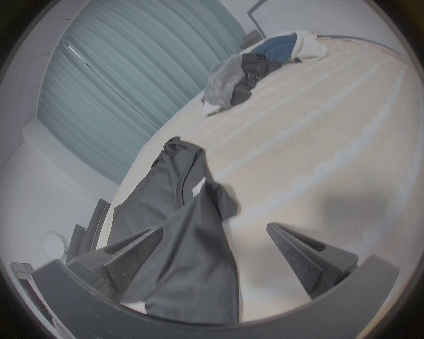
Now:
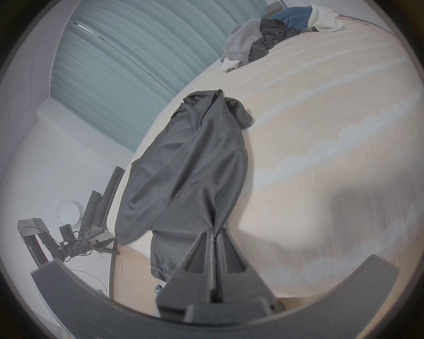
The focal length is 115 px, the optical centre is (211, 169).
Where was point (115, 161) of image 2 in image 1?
[98, 193]
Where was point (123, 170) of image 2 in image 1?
[107, 203]
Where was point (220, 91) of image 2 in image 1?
[202, 150]
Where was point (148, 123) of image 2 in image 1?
[132, 155]
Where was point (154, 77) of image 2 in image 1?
[137, 109]
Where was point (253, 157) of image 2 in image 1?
[242, 269]
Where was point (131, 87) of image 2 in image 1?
[115, 119]
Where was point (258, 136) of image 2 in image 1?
[247, 242]
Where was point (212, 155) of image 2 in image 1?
[199, 257]
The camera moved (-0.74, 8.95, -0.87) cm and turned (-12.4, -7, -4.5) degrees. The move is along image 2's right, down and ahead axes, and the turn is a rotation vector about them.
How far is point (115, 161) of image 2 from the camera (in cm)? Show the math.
Same point in image 1: (98, 193)
Lens distortion: too large to triangulate
Estimated depth ≈ 197.1 cm
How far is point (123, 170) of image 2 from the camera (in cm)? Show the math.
Same point in image 1: (107, 203)
Lens distortion: too large to triangulate
Estimated depth ≈ 200.8 cm
